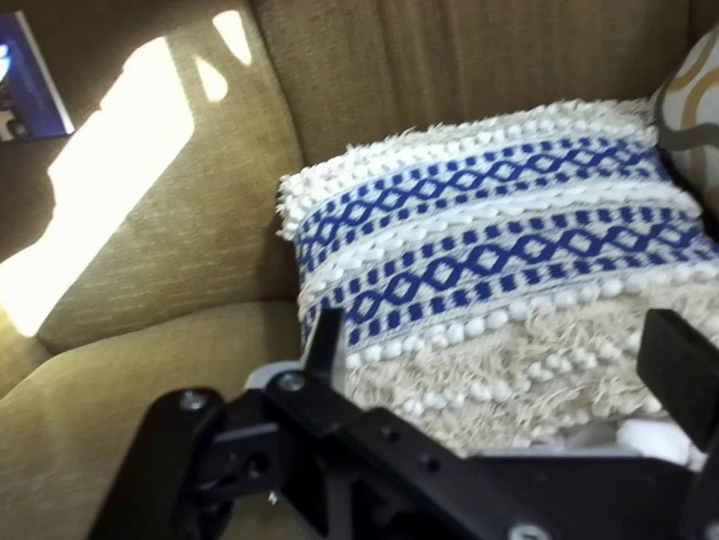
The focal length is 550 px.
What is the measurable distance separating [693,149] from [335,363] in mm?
596

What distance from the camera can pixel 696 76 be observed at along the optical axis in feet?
1.89

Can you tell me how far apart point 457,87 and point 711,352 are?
636mm

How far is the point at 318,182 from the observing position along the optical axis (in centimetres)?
71.3

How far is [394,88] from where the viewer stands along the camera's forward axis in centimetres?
71.8

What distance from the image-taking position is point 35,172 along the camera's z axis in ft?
2.69

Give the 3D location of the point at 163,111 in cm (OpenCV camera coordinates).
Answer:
(-26.2, -21.3, 75.4)

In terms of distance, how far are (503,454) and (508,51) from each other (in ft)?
2.23

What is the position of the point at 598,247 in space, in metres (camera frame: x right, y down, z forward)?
(0.209, -0.020, 0.471)

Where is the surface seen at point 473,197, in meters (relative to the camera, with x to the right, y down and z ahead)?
(0.120, -0.076, 0.571)

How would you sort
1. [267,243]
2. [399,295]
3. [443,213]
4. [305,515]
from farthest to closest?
1. [267,243]
2. [443,213]
3. [399,295]
4. [305,515]

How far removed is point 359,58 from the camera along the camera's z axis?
0.71m

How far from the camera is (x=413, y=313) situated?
0.49 m

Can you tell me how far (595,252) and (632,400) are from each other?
0.13 m

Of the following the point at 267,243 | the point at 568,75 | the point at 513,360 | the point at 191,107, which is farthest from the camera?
the point at 267,243

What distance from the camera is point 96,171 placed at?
805mm

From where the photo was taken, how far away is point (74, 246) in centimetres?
86.6

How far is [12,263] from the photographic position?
2.944 feet

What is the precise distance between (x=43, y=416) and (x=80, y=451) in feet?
0.38

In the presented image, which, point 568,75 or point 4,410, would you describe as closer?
point 568,75

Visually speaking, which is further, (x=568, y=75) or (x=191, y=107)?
(x=191, y=107)

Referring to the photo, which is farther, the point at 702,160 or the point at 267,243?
the point at 267,243

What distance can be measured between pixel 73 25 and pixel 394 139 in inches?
16.89
